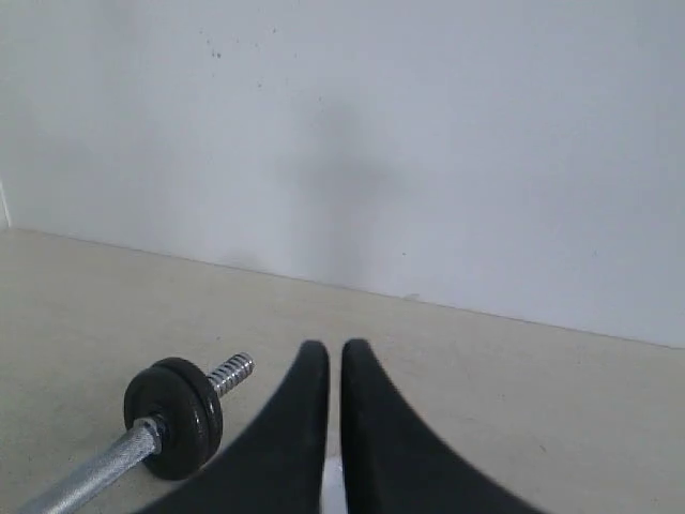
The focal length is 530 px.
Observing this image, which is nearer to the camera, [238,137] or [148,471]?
[148,471]

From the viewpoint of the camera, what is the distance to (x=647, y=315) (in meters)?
0.61

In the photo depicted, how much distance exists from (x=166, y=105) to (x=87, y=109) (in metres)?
0.16

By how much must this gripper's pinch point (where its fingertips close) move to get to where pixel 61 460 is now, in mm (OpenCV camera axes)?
(-241, 164, 341)

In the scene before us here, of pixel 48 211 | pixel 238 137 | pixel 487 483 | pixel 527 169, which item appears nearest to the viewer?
pixel 487 483

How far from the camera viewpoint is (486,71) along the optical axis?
576mm

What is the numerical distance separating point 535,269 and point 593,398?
0.17m

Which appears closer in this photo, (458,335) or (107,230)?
(458,335)

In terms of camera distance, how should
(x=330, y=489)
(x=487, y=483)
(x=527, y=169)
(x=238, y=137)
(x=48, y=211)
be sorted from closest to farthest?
(x=487, y=483) < (x=330, y=489) < (x=527, y=169) < (x=238, y=137) < (x=48, y=211)

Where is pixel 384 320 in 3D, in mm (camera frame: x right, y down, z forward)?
(57, 112, 680)

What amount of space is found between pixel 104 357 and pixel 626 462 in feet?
1.78

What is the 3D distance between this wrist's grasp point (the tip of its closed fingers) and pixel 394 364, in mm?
484

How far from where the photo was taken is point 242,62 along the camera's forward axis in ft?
2.28

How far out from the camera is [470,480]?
67 mm

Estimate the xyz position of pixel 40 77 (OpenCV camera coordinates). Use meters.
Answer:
(-0.479, -0.250, 0.849)

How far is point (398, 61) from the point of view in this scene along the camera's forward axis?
612mm

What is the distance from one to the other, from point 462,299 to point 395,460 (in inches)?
25.48

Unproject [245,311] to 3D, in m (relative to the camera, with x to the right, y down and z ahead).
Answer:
(-0.128, 0.104, 0.711)

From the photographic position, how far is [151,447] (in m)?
0.40

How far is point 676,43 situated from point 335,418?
1.791 feet

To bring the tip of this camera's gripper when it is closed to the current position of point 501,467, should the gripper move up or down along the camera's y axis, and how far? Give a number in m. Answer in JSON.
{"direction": "down", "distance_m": 0.162}

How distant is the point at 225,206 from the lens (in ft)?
2.62

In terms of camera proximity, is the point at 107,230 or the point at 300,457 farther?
the point at 107,230

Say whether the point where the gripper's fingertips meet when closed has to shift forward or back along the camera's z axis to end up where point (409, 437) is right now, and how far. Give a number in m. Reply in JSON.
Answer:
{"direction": "back", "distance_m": 0.043}

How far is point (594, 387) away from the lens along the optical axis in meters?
0.54

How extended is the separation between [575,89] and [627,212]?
0.14m

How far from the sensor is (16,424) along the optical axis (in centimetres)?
50.7
